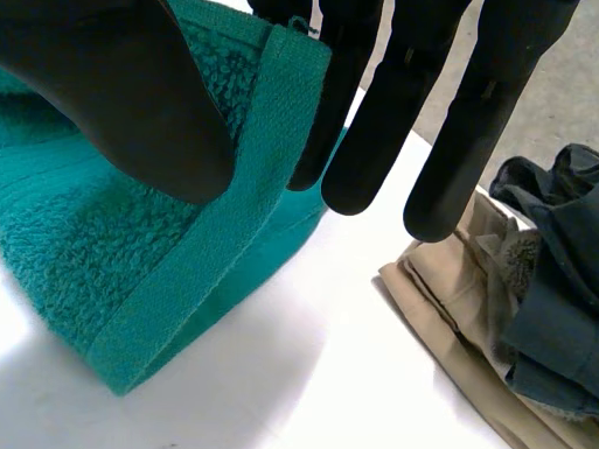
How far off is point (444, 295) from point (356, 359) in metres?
0.068

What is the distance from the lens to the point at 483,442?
0.260m

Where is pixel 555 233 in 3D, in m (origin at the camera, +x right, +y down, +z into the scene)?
(0.110, 0.004, 0.199)

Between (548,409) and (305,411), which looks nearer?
(305,411)

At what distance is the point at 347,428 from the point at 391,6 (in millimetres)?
561

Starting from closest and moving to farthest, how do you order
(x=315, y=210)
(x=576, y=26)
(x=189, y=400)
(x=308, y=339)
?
(x=189, y=400) < (x=308, y=339) < (x=315, y=210) < (x=576, y=26)

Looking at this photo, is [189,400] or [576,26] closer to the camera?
[189,400]

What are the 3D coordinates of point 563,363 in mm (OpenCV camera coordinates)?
(117, 61, 204)

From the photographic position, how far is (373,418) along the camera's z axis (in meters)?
0.226

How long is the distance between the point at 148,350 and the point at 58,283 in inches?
1.58

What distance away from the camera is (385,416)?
23.1cm

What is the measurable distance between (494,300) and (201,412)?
0.185 metres

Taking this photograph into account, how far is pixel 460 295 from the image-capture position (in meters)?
0.272

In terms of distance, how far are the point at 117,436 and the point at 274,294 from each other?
0.111 meters

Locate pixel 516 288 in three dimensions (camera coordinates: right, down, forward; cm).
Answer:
(12.8, 3.8, 27.3)

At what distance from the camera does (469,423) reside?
26.4 centimetres

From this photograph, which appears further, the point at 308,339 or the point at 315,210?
the point at 315,210

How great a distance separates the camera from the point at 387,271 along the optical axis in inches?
11.65

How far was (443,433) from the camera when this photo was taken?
24.6 centimetres

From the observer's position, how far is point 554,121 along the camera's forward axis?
59.2 centimetres

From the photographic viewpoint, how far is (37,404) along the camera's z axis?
0.148 m

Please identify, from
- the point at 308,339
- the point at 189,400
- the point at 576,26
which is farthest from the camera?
the point at 576,26

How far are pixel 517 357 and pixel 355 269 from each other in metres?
0.116
